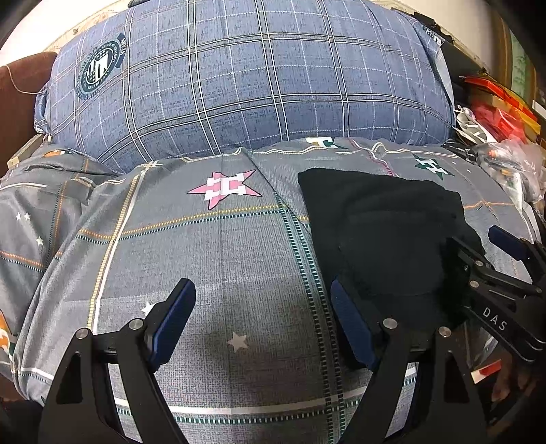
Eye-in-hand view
Query: Less than 20 inches from the camera: is that where the spot at pixel (227, 220) is?
Result: Yes
Query: does the folded black fabric pants at (382, 232) exceed 8.8 inches in distance from the camera
Result: No
Query: If I'm looking through this camera, how far away is the spot at pixel (391, 159)? Answer in inches.
Result: 12.9
Query: As seen in the photo, which lies farther from the camera: the pink star motif at (225, 188) or the spot at pixel (179, 131)?
Result: spot at pixel (179, 131)
Query: Of the spot at pixel (290, 260) and the spot at pixel (191, 137), which sits deeper in the scene?
Result: spot at pixel (191, 137)
Query: dist the folded black fabric pants at (382, 232) to the pink star motif at (225, 188)? Answer in inches.
Result: 8.2
